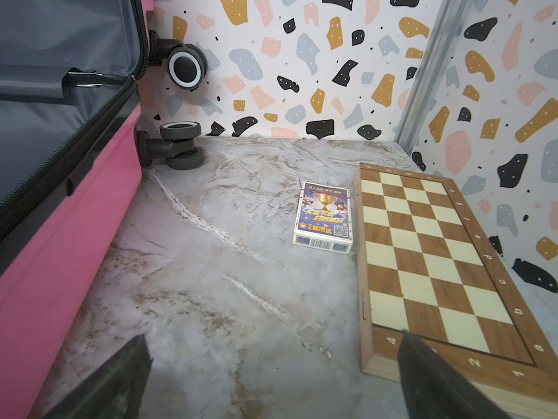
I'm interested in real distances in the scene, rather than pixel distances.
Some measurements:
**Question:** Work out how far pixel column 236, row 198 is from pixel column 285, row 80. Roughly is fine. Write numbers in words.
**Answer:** two hundred forty millimetres

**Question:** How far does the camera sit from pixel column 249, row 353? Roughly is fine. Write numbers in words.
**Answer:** one hundred eighty-four millimetres

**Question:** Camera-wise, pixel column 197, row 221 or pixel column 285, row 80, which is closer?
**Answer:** pixel column 197, row 221

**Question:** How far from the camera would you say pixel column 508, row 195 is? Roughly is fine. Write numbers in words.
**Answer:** three hundred twenty-four millimetres

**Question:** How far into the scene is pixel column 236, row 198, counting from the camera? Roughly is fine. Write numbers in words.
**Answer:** three hundred fifteen millimetres

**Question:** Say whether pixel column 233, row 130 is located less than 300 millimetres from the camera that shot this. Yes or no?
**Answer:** no

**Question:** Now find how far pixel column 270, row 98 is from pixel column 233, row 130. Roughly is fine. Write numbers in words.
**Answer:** eighty-nine millimetres

